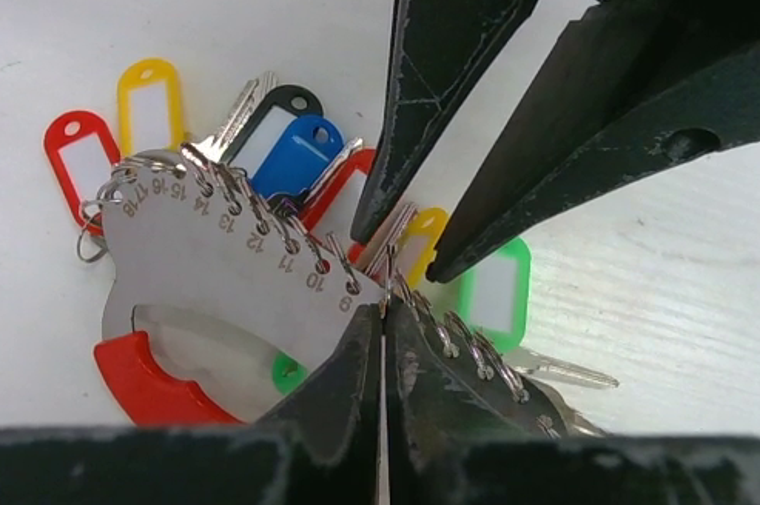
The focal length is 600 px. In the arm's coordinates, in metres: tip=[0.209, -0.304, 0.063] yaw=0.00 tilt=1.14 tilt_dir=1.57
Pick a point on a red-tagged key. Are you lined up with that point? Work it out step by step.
Red-tagged key: at (80, 147)
Spot straight below the gripper: (383, 332)
Gap right in the image ≈ -0.106 m
Gap up in the image ≈ 0.064 m
Image right, in the arm's axes = (cos(yaw), sin(yaw)) = (cos(0.00), sin(0.00)) = (1.000, 0.000)
Image up, in the arm's axes = (-sin(yaw), cos(yaw)) = (0.000, 1.000)
Move = gap right · image right + gap up · image up = -0.106 · (1.000, 0.000) + 0.064 · (0.000, 1.000) = (-0.106, 0.064) m
Goal = tip + move = (0.209, -0.304) + (-0.106, 0.064) = (0.103, -0.240) m
Distance to move = √((-0.106)² + 0.064²) = 0.124 m
Lined up (within 0.02 m)? 0.124 ≥ 0.02, so no
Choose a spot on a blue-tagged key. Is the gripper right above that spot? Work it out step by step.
Blue-tagged key: at (310, 142)
Spot straight below the gripper: (383, 332)
Gap right in the image ≈ -0.025 m
Gap up in the image ≈ 0.063 m
Image right, in the arm's axes = (cos(yaw), sin(yaw)) = (cos(0.00), sin(0.00)) = (1.000, 0.000)
Image up, in the arm's axes = (-sin(yaw), cos(yaw)) = (0.000, 1.000)
Move = gap right · image right + gap up · image up = -0.025 · (1.000, 0.000) + 0.063 · (0.000, 1.000) = (-0.025, 0.063) m
Goal = tip + move = (0.209, -0.304) + (-0.025, 0.063) = (0.184, -0.241) m
Distance to move = √((-0.025)² + 0.063²) = 0.068 m
Lined up (within 0.02 m)? 0.068 ≥ 0.02, so no
